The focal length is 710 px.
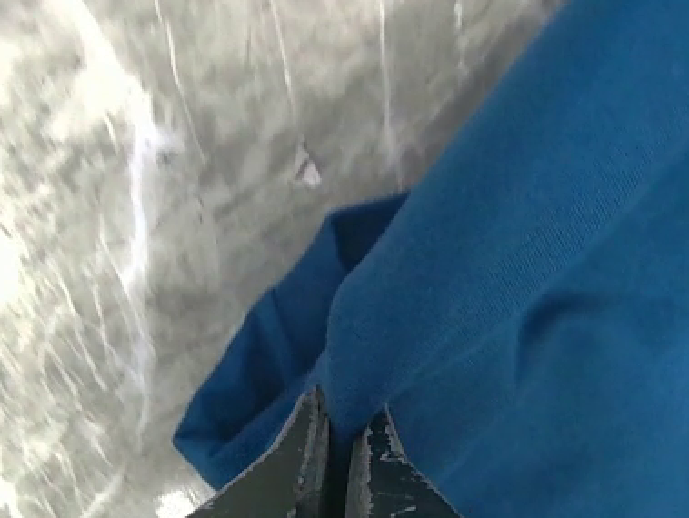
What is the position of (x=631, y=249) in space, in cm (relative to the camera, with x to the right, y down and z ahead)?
(8.8, -0.3, 21.5)

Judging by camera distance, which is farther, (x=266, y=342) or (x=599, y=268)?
(x=599, y=268)

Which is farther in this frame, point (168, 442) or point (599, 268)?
point (599, 268)

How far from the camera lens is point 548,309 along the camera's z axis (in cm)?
20.6

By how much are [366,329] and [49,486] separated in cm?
9.5

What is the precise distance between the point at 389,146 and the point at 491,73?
0.040 m

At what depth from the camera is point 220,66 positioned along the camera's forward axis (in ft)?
0.621

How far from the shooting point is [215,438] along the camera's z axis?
0.181 meters

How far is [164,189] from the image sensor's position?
0.185 m

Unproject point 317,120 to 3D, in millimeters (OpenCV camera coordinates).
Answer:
(-7, -37, 198)

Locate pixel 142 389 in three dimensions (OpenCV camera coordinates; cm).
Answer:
(-5.2, 3.4, 18.3)

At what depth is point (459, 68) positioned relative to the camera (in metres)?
0.212

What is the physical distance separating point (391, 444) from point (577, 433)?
11.8 centimetres

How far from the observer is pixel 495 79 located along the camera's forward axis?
0.216 metres

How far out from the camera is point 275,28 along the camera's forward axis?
0.636 feet

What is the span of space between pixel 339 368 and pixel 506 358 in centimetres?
7.5

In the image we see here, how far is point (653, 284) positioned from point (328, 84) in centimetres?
11.6

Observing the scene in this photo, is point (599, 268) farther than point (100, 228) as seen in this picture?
Yes

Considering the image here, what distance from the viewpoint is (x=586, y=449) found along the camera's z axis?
0.209 m

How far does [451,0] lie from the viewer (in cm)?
21.1
